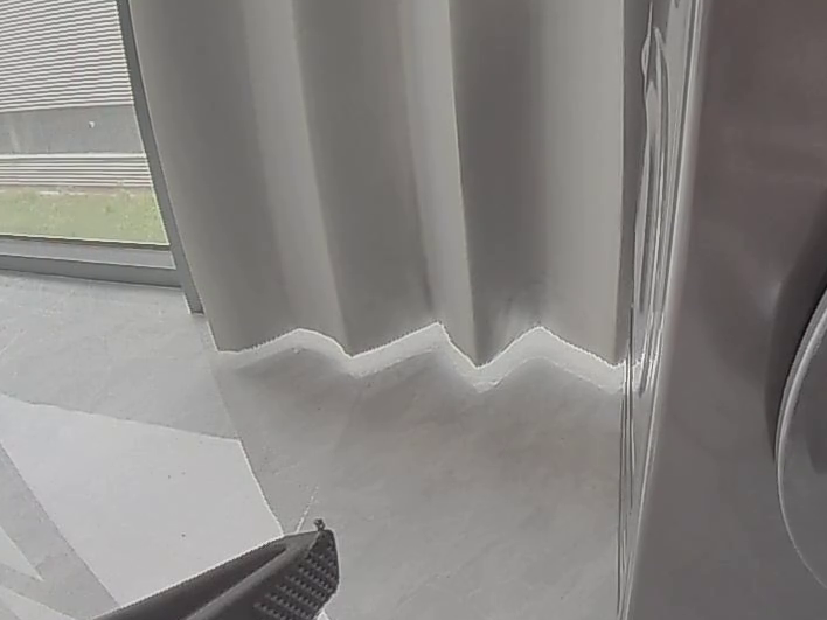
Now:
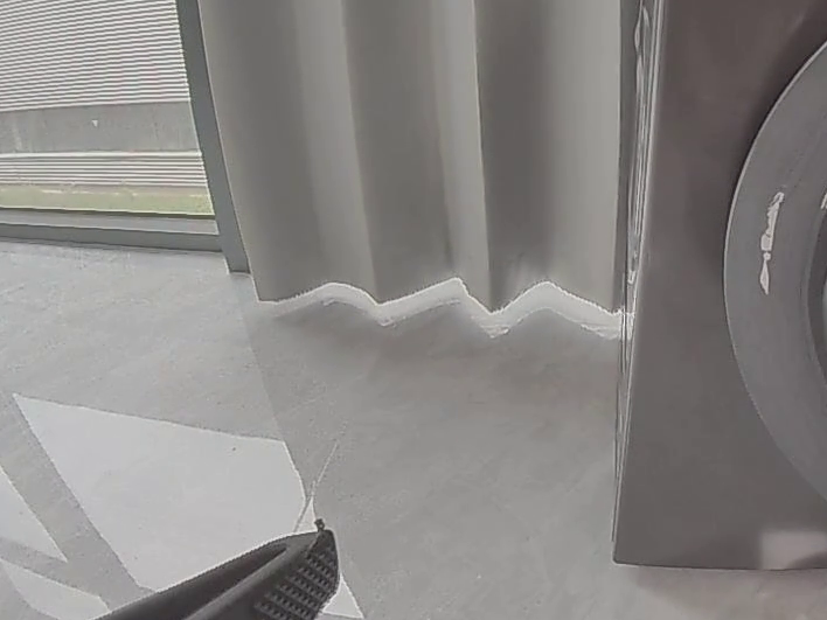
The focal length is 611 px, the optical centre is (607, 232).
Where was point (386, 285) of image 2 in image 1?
[356, 335]
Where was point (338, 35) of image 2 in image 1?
[290, 54]
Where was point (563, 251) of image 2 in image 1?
[557, 295]
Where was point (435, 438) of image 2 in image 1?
[408, 528]
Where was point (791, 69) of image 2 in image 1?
out of view
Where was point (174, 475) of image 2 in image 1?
[118, 565]
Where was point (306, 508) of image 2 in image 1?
hidden
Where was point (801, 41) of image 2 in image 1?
out of view
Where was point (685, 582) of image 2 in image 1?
out of view
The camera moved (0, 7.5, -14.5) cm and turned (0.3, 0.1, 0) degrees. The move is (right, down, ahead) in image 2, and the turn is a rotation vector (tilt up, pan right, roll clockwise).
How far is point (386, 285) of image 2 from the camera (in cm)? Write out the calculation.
Match in image 1: (356, 335)
Lens distortion: too large to triangulate
Depth by eye: about 107.9 cm
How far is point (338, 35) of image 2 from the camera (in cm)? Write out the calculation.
Match in image 1: (290, 54)
Lens distortion: too large to triangulate
Depth by eye: about 87.3 cm
